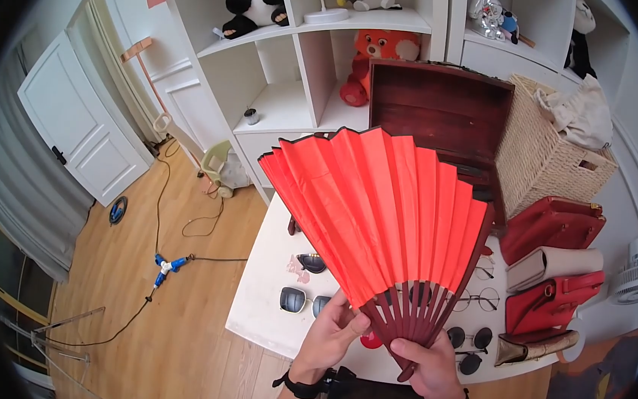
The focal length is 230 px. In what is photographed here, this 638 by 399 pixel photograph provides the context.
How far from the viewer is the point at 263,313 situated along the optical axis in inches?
17.34

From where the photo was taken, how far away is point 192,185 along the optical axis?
1.755 meters

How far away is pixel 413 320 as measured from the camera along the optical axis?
0.233 metres

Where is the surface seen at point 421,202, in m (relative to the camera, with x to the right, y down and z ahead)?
(0.137, 0.004, 0.291)

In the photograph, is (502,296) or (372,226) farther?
(502,296)

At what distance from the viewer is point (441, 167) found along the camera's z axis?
332 mm

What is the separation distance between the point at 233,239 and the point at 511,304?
1.436 meters

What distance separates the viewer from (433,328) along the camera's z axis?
0.761 feet

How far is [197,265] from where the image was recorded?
132.9 centimetres

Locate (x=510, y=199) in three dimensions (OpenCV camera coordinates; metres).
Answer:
(0.482, -0.001, 0.435)

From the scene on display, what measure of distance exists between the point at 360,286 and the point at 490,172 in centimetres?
55.2

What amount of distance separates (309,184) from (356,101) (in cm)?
60.7

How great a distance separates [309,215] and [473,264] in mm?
255

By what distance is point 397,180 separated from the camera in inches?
11.07

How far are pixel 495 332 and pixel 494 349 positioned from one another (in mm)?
39

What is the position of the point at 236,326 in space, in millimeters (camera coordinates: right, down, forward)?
(-184, 275, 428)

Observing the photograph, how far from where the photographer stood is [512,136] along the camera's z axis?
430 mm

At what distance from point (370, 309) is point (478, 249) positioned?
0.207m

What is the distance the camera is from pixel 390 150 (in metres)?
0.283
